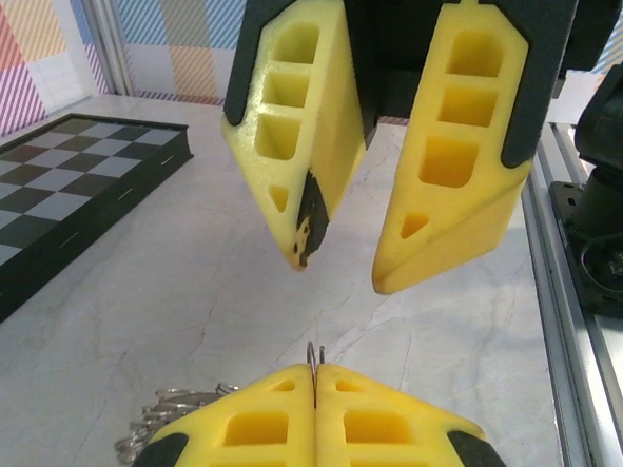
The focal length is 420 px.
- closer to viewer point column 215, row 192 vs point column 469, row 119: point column 469, row 119
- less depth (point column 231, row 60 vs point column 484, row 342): point column 484, row 342
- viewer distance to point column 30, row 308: 0.322 meters
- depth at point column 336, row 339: 0.295 meters
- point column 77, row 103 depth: 0.724 meters
